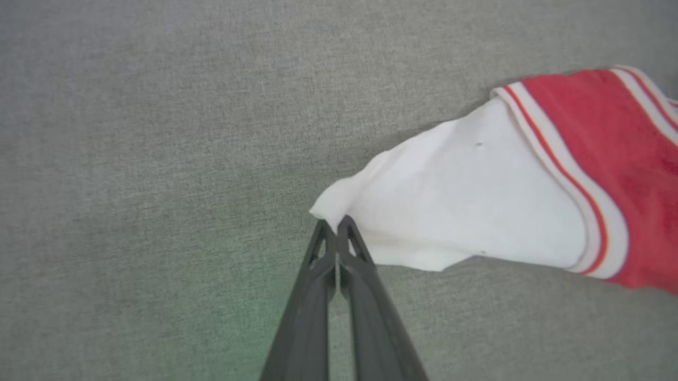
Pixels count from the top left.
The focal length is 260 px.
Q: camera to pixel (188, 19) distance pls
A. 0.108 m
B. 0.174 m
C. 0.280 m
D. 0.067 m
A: B.
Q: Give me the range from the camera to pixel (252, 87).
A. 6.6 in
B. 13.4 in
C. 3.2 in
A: A.
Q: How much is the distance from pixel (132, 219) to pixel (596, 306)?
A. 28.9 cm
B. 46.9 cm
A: A.
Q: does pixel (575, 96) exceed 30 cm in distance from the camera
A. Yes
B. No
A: B.
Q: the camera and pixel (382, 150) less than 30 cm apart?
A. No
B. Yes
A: B.
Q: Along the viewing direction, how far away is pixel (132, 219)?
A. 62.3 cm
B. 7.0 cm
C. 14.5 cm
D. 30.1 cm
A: C.
